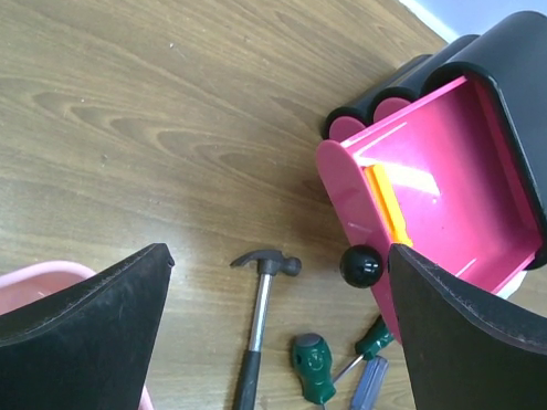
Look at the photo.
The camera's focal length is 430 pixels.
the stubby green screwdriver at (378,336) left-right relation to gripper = Right.
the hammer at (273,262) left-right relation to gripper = Left.
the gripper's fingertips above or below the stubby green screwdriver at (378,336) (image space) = Above.
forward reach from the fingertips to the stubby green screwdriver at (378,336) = 10 centimetres.
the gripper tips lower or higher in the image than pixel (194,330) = Higher.
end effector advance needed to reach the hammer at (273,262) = 12 centimetres.
